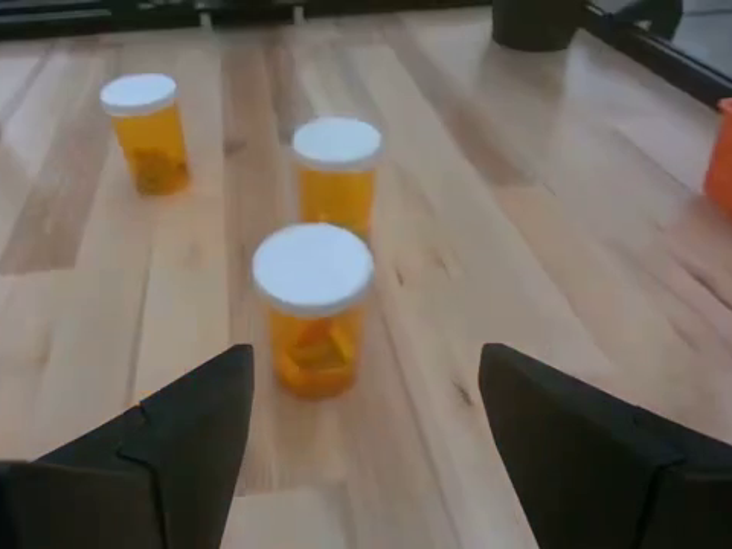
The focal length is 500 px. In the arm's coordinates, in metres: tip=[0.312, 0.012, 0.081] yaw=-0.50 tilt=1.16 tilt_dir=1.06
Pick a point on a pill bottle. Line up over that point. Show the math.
Pill bottle: at (313, 258)
Where the gripper would land: (347, 530)
Gap right in the picture ≈ -0.013 m
Gap up in the picture ≈ 0.076 m
Picture right, in the arm's axes = (cos(yaw), sin(yaw)) = (cos(-0.50), sin(-0.50)) = (0.878, -0.479)
Picture up, in the arm's axes = (-sin(yaw), cos(yaw)) = (0.479, 0.878)
Move = gap right × picture right + gap up × picture up = -0.013 × (0.878, -0.479) + 0.076 × (0.479, 0.878) = (0.025, 0.073) m
Goal = tip + move = (0.312, 0.012) + (0.025, 0.073) = (0.337, 0.085) m
Length of the move = √(0.025² + 0.073²) = 0.077 m
Already lined up (within 0.02 m)? 0.077 ≥ 0.02, so no
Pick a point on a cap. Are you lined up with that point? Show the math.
Cap: at (337, 144)
Where the gripper would land: (347, 530)
Gap right in the picture ≈ 0.000 m
Gap up in the picture ≈ 0.159 m
Picture right, in the arm's axes = (cos(yaw), sin(yaw)) = (cos(-0.50), sin(-0.50)) = (0.878, -0.479)
Picture up, in the arm's axes = (-sin(yaw), cos(yaw)) = (0.479, 0.878)
Move = gap right × picture right + gap up × picture up = 0.000 × (0.878, -0.479) + 0.159 × (0.479, 0.878) = (0.076, 0.140) m
Goal = tip + move = (0.312, 0.012) + (0.076, 0.140) = (0.388, 0.152) m
Length of the move = √(0.076² + 0.140²) = 0.159 m
Lined up (within 0.02 m)? 0.159 ≥ 0.02, so no
